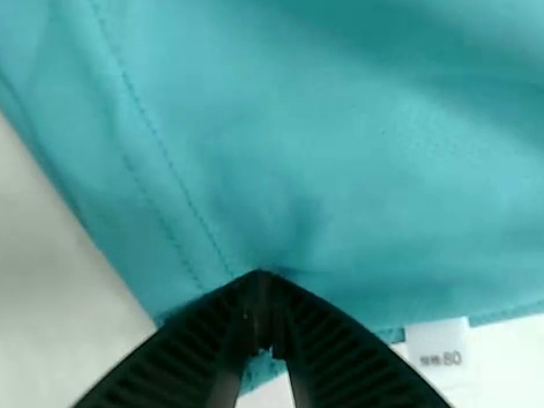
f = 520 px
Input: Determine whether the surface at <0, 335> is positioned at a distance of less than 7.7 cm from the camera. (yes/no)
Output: no
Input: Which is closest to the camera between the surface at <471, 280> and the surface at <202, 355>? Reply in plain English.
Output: That would be the surface at <202, 355>.
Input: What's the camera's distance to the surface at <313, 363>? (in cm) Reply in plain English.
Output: About 9.7 cm from the camera.
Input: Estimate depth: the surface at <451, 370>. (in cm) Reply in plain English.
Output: Around 12.7 cm.
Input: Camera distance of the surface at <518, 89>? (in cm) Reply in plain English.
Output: About 11.3 cm.
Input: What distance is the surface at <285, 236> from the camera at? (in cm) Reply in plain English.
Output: Looks like 12.2 cm.
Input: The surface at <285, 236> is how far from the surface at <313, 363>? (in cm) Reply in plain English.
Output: Approximately 3.4 cm.
